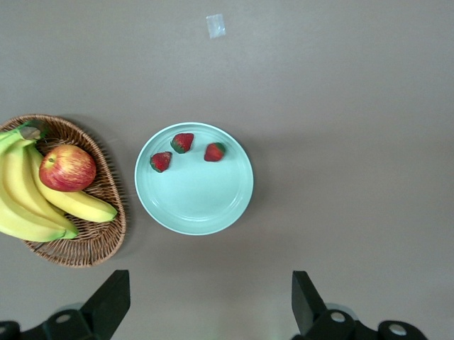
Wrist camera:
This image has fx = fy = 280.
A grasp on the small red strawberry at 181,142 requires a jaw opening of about 3.2 centimetres.
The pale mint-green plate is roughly 19.7 centimetres across.
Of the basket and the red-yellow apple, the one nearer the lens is the red-yellow apple.
